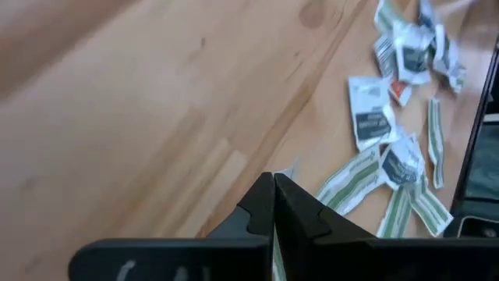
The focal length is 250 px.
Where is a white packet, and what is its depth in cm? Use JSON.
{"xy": [373, 115], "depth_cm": 18.9}
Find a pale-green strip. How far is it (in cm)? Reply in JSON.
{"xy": [341, 194], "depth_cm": 16.7}
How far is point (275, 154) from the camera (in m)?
0.14
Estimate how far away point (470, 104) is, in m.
0.31
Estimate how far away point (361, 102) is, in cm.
18.3
